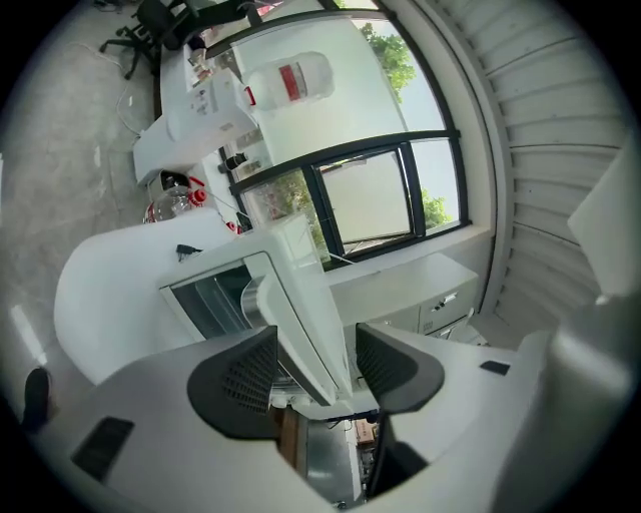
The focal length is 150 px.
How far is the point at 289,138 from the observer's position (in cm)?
108.5

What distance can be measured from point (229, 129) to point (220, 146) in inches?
7.35

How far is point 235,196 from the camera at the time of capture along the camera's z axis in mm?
1154

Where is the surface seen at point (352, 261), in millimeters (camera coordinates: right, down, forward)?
(291, 65, 1350)

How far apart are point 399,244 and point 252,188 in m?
1.429

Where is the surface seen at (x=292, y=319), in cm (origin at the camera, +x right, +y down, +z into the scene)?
(-3.3, 8.1, 17.8)

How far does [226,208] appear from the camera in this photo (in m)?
1.021

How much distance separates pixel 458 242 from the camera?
41.26 inches

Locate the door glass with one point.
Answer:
[210, 301]

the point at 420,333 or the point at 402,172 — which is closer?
the point at 420,333

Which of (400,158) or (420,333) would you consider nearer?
(420,333)

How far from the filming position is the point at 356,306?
33.39 inches

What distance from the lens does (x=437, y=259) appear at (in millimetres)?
969

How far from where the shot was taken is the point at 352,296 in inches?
37.21

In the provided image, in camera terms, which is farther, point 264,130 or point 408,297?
point 264,130

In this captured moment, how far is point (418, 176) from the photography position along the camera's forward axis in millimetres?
1121

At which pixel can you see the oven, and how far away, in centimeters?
(289, 291), 16.8 centimeters

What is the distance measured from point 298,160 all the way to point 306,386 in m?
1.257

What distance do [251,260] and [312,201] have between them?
1150 mm
